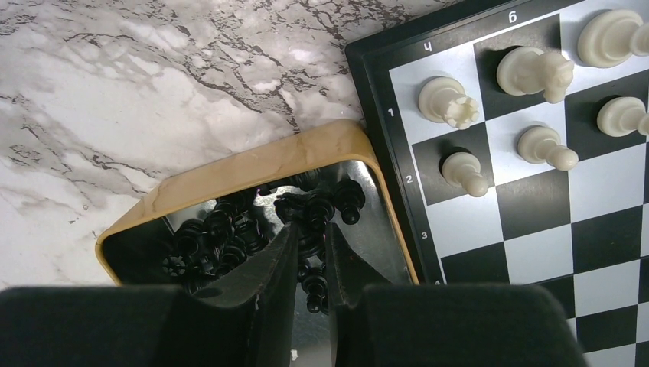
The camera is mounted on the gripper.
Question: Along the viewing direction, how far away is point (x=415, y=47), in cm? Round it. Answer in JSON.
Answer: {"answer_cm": 13}

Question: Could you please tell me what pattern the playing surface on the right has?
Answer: Black and white checks.

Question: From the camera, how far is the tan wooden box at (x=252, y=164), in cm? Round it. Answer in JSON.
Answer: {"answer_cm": 13}

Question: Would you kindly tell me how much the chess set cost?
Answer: I'm sorry, but the price can't be determined from this photo.

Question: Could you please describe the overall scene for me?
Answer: A chessboard with several white pieces on it sits on a pale surface with dark veining. Beside it is a tan-rimmed container holding a pile of black pieces, and a dark gripper reaches in from the bottom of the view.

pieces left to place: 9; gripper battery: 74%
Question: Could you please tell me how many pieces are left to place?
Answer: There are 9 pieces left to place.

